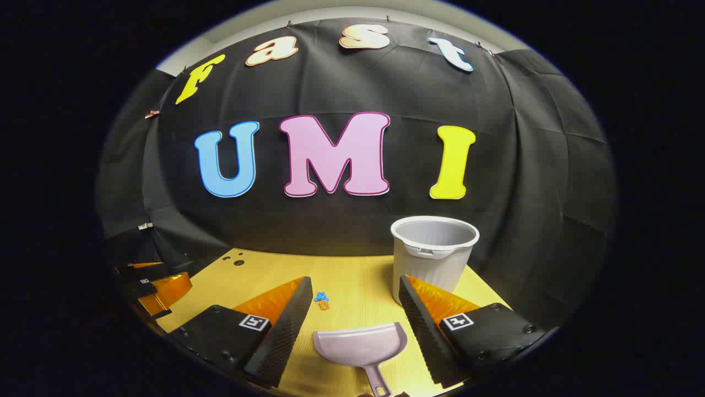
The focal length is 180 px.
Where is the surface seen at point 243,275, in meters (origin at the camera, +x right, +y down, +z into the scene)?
(-0.438, 0.331, 0.547)

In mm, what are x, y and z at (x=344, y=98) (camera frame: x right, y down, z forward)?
(-32, -416, 523)

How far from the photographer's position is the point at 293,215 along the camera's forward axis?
671mm

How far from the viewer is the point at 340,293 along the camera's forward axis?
1.622 feet

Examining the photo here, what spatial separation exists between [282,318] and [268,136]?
2.204 ft

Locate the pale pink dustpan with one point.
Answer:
(361,344)

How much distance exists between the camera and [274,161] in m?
0.602

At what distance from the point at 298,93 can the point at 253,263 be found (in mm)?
811

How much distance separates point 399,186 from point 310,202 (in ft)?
1.101

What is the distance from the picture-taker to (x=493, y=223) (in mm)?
658

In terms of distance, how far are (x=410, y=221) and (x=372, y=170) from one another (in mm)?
247

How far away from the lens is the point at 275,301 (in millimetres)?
95

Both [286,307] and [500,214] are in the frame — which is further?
[500,214]

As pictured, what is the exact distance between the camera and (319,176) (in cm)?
61.7

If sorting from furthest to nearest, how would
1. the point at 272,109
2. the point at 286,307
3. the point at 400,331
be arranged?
the point at 272,109
the point at 400,331
the point at 286,307

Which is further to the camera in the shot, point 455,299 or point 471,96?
point 471,96

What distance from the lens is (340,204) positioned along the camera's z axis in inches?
25.70

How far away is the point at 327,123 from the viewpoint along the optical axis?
1.812ft
